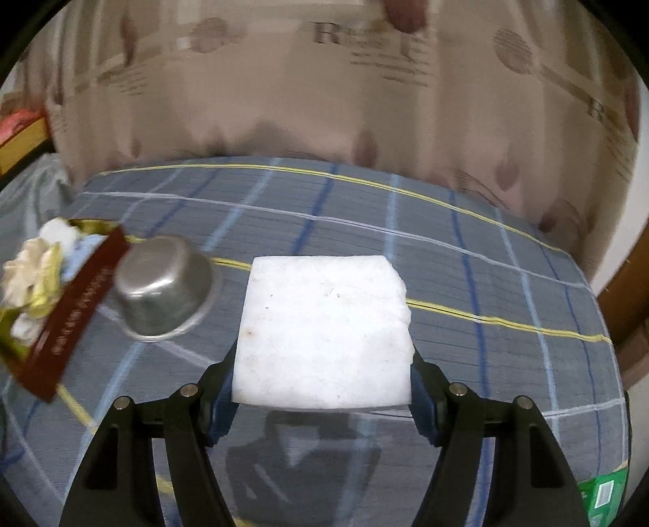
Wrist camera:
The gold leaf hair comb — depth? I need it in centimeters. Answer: Not visible.
